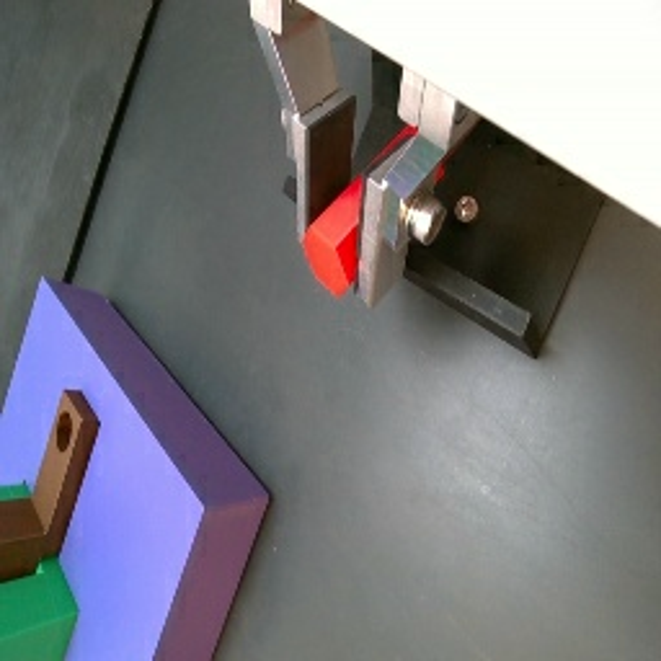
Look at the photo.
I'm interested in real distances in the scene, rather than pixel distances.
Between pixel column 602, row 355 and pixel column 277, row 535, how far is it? 6.9 inches
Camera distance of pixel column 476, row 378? 7.3 inches
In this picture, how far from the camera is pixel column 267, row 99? 11.1 inches
